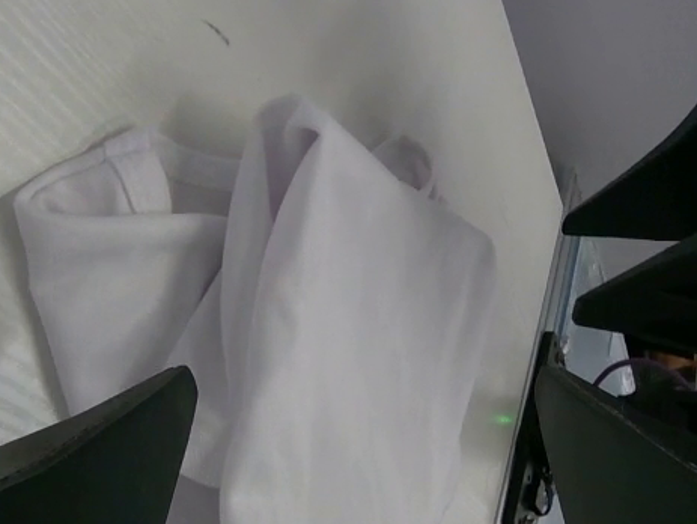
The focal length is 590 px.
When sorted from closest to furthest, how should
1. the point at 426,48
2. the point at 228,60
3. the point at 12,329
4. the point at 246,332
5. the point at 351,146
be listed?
the point at 12,329, the point at 246,332, the point at 351,146, the point at 228,60, the point at 426,48

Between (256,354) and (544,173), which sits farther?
(544,173)

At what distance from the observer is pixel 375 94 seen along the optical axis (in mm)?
322

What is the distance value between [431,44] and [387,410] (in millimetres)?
236

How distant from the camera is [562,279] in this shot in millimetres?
635

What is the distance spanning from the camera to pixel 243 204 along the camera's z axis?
0.198 m

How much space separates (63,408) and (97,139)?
0.082m

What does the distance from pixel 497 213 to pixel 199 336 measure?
333 mm

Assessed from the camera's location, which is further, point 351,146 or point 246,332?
point 351,146

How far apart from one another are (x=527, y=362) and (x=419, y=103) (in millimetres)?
288

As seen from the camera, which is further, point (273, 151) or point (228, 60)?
point (228, 60)

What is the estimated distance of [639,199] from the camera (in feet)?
1.057

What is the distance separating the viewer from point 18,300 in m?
0.163

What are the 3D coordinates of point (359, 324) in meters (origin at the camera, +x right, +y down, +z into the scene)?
(0.005, 0.027, 0.253)

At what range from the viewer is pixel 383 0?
333 millimetres

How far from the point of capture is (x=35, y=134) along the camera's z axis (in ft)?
0.558

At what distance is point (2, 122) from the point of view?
16.3 centimetres

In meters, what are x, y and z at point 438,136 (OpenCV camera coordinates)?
(0.058, -0.080, 0.386)

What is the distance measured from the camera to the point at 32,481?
7.9 cm

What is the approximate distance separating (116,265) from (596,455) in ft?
0.464

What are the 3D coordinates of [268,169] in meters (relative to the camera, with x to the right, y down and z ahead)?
(-0.027, -0.031, 0.203)

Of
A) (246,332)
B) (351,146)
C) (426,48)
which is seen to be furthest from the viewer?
(426,48)
